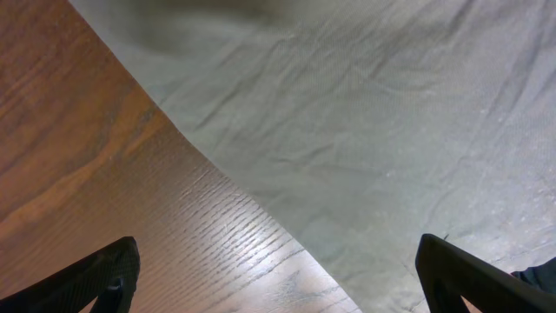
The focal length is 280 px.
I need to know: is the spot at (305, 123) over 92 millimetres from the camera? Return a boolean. True
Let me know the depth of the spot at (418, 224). 253 millimetres
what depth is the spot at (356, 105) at 211 millimetres
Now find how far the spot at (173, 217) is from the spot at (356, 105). 179 millimetres
